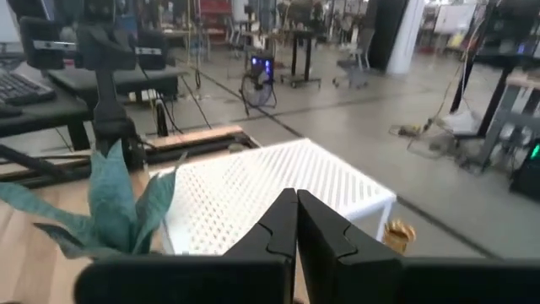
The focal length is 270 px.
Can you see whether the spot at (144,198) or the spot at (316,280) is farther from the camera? the spot at (144,198)
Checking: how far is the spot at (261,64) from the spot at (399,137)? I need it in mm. 2092 millimetres
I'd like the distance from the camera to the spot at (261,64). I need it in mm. 3884 millimetres
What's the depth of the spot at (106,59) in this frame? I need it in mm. 395 millimetres
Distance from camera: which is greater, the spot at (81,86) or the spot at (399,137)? the spot at (399,137)
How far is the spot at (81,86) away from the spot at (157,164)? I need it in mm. 504 millimetres
